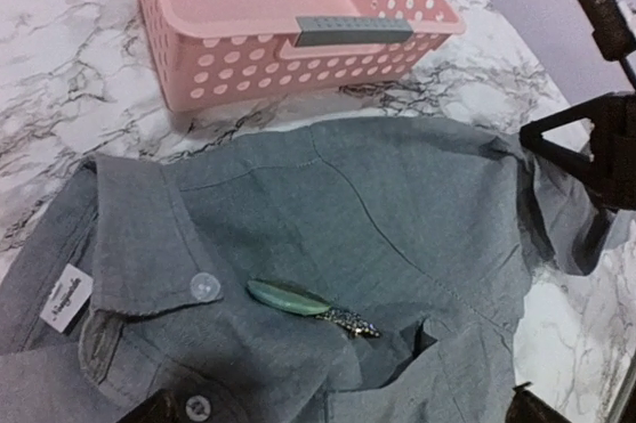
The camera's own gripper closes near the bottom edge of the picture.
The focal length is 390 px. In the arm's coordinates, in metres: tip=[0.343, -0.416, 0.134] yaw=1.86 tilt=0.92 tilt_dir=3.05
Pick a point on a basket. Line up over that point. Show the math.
Basket: at (247, 24)
Going straight down, the gripper lands at: (284, 403)
Offset right in the picture: about -0.037 m
Offset up in the picture: about 0.159 m
Picture right, in the arm's axes = (cos(yaw), sin(yaw)) = (cos(1.86), sin(1.86)) = (-0.285, 0.958)
Picture up, in the arm's axes = (-sin(yaw), cos(yaw)) = (-0.958, -0.285)
Move = offset right * picture right + offset up * picture up = -0.037 * (-0.285, 0.958) + 0.159 * (-0.958, -0.285) = (-0.142, -0.081) m
Goal = tip + move = (0.343, -0.416) + (-0.142, -0.081) = (0.201, -0.497) m
Length of the move = sqrt((-0.142)^2 + (-0.081)^2) = 0.163 m
Lined up before moving (within 0.02 m)? 0.163 >= 0.02, so no
